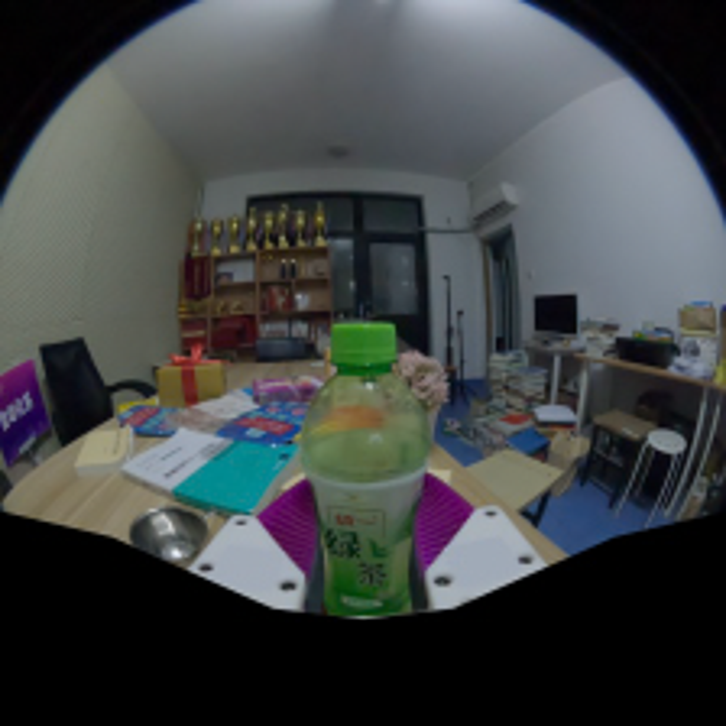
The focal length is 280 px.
[request] From where the camera sits, does the green-capped bottle at (364, 481) lie nearer than the teal folder at (234, 478)?
[reply] yep
[request] Would the yellow box at (192, 380) be farther from the viewpoint than the surface at (228, 267)?
[reply] nope
[request] camera to the monitor at (555, 316) distance pls
Give it in m. Tell me briefly.
[reply] 2.16m, roughly.
[request] Does the surface at (419, 137) fall at a range of less than 4m from the camera?
[reply] yep
